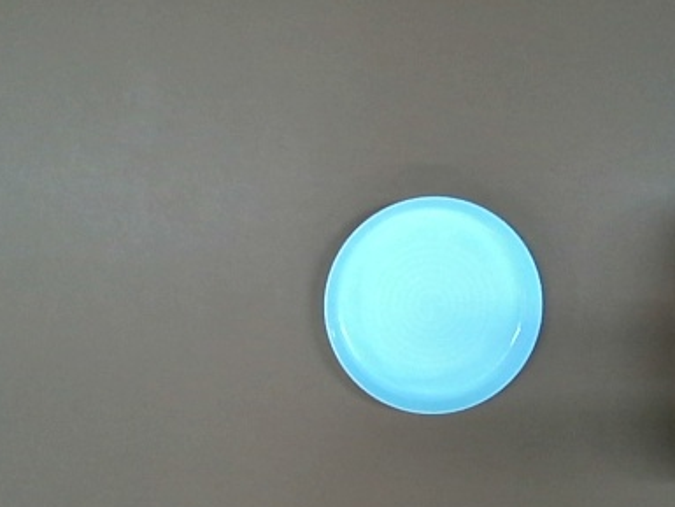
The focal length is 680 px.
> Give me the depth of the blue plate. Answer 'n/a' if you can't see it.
Roughly 58.9 centimeters.
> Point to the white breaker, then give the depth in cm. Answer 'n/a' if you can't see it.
n/a
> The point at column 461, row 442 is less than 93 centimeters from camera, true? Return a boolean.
True
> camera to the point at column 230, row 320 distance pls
Roughly 59.8 centimeters.
